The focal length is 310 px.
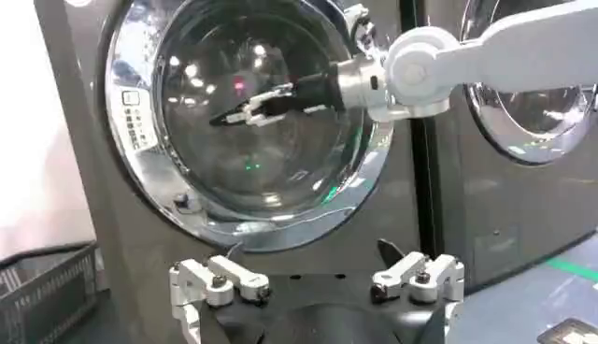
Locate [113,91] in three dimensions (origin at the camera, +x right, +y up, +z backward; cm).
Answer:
(-28.9, 12.8, -48.1)

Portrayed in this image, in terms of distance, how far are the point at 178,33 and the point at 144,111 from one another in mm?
145

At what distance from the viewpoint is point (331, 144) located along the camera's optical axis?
634 millimetres

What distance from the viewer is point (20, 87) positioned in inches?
46.08

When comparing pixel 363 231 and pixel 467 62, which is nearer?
pixel 467 62

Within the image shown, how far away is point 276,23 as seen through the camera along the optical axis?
1.917 feet

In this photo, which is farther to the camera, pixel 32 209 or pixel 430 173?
pixel 32 209

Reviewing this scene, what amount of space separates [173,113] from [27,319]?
738 mm

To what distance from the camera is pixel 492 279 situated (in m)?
0.793

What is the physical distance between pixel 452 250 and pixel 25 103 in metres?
1.564

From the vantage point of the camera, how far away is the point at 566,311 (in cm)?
67.7

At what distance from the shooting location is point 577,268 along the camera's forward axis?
2.647ft

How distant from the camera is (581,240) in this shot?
0.916 m

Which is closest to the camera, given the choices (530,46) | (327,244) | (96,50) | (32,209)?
(530,46)

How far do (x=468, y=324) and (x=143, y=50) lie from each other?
2.772ft

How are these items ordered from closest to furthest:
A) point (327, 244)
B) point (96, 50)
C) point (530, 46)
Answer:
point (530, 46), point (96, 50), point (327, 244)

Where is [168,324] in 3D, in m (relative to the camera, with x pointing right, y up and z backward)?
(-0.242, -0.287, -0.577)

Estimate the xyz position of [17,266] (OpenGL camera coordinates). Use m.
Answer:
(-0.976, -0.330, -1.071)

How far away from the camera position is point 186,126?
0.556 metres

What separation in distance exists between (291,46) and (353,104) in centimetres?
26.2

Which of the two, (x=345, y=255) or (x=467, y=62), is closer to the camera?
(x=467, y=62)

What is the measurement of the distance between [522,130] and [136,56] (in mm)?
892

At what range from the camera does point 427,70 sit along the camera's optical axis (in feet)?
1.171
